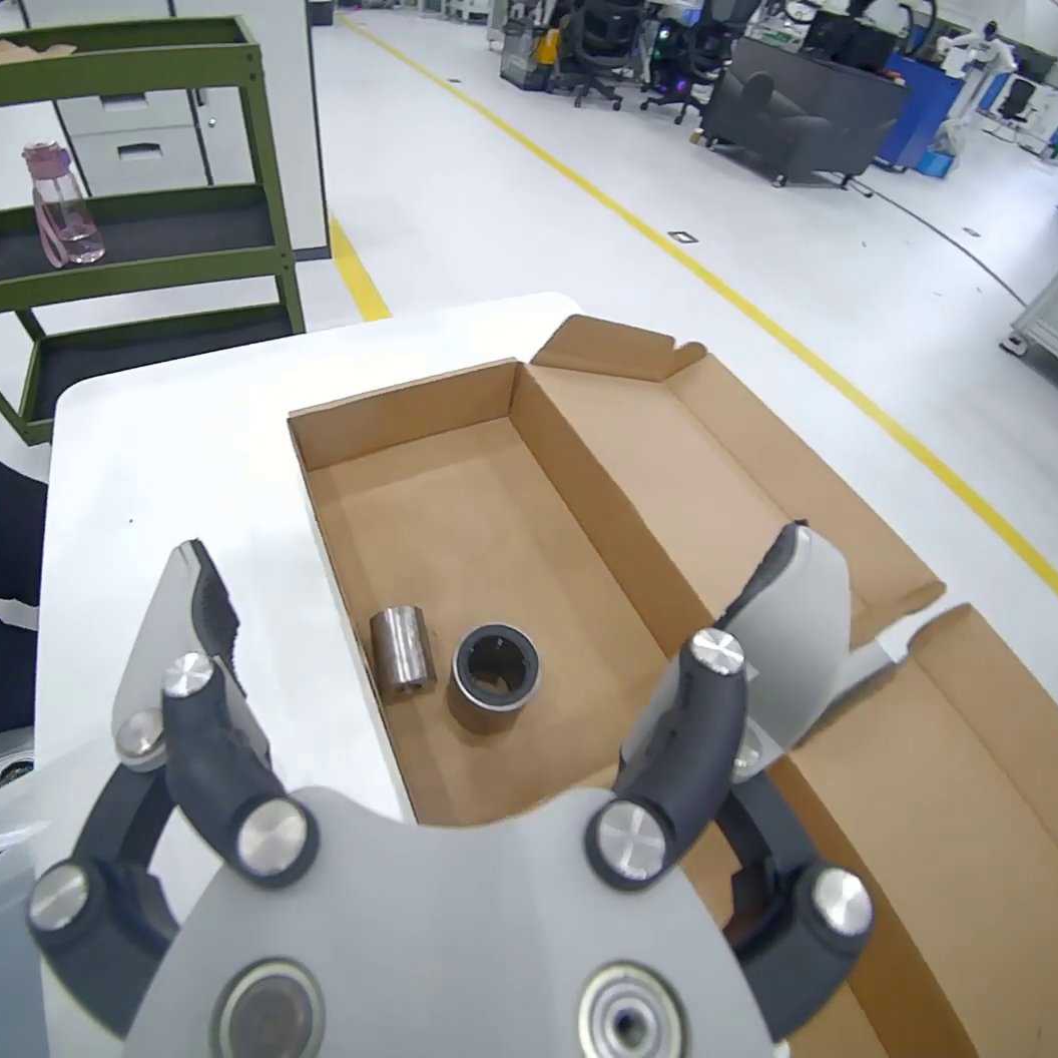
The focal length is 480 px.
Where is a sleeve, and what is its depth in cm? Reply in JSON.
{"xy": [402, 651], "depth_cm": 30.4}
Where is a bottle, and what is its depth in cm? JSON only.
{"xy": [61, 204], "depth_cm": 85.2}
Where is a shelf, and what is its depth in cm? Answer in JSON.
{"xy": [50, 71], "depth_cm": 59.8}
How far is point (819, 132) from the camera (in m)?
2.363
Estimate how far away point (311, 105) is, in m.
1.450
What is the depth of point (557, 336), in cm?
42.7
